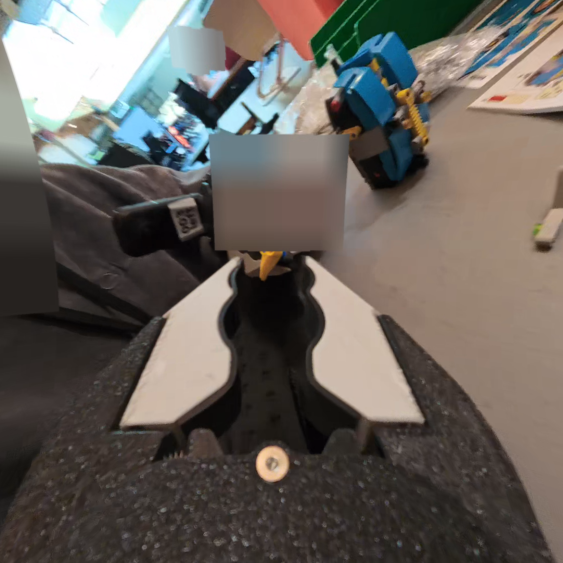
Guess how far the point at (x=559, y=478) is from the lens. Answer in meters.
Looks like 0.122 m.

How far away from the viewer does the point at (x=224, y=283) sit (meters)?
0.110 m or so.

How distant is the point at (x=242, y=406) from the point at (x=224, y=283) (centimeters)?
About 16.7 cm.

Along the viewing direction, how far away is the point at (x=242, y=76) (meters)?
Roughly 2.520 m from the viewpoint.

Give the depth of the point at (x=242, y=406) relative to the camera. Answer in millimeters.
That's 237 mm.

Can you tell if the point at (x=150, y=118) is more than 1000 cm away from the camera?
No.

